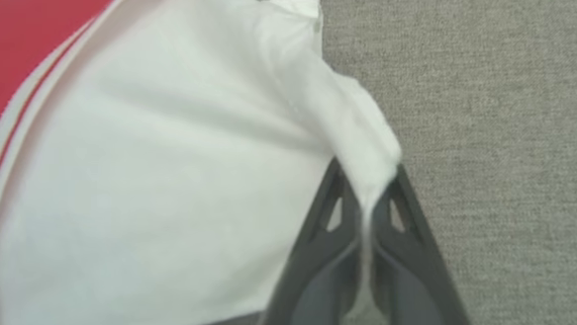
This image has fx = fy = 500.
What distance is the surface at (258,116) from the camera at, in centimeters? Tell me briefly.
The estimated depth of the surface at (258,116) from the camera is 14.4 cm.
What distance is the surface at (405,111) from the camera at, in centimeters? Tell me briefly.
The estimated depth of the surface at (405,111) from the camera is 18.0 cm.
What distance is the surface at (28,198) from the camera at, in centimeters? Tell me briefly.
The estimated depth of the surface at (28,198) from the camera is 15.6 cm.
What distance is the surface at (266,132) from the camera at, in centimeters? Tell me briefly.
The estimated depth of the surface at (266,132) from the camera is 14.2 cm.
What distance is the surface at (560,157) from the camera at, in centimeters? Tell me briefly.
The estimated depth of the surface at (560,157) from the camera is 15.6 cm.
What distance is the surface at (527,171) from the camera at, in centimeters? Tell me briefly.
The estimated depth of the surface at (527,171) from the camera is 15.7 cm.
